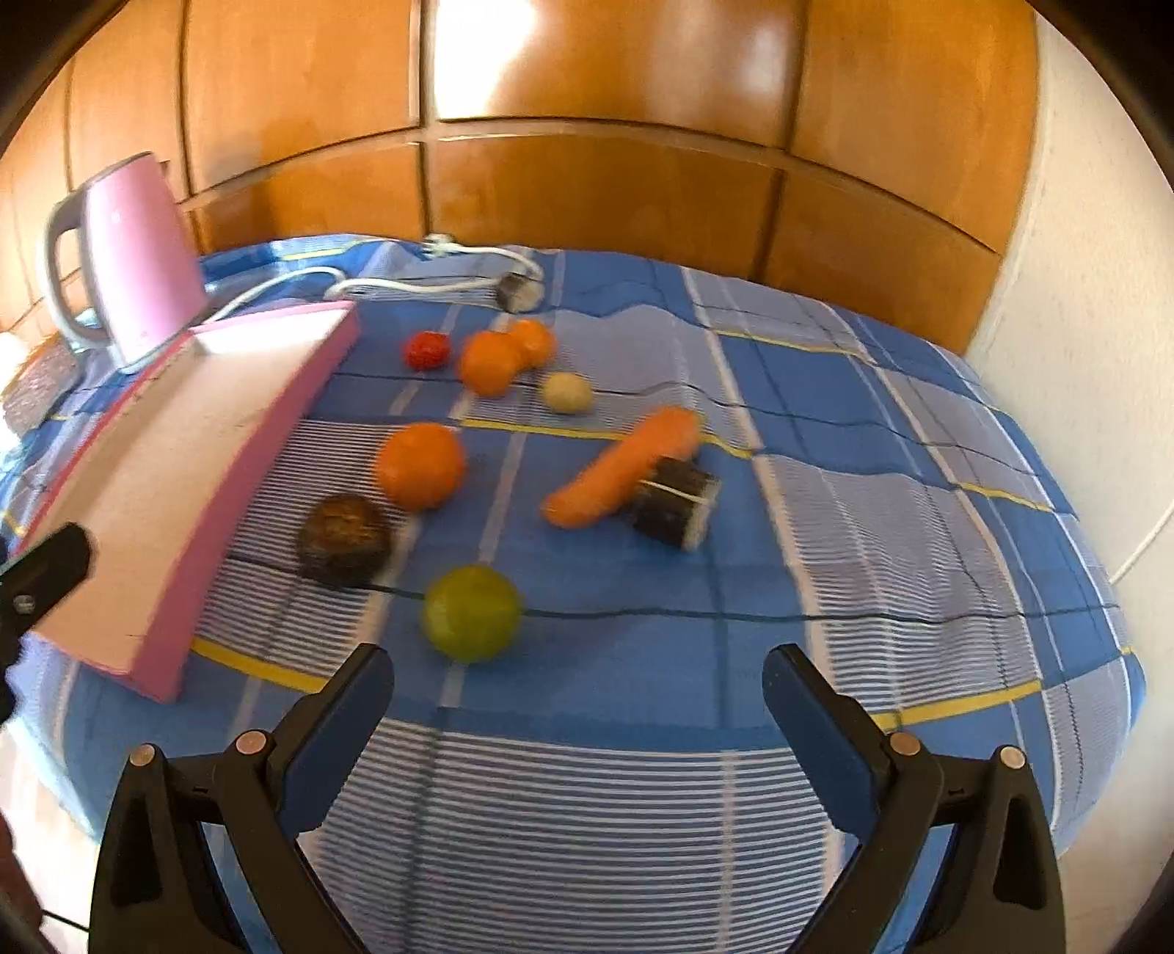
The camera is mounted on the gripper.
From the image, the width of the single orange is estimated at 4 cm.
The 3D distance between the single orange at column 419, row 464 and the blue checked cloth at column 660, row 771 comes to 15 cm.
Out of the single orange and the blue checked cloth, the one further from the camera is the single orange.
